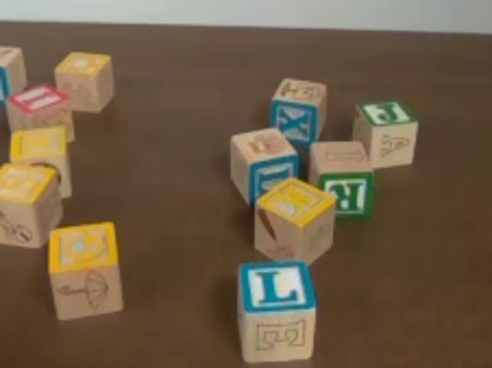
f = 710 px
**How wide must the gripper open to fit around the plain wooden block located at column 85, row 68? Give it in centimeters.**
3.8 cm

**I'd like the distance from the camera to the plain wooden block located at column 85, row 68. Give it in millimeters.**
498 mm

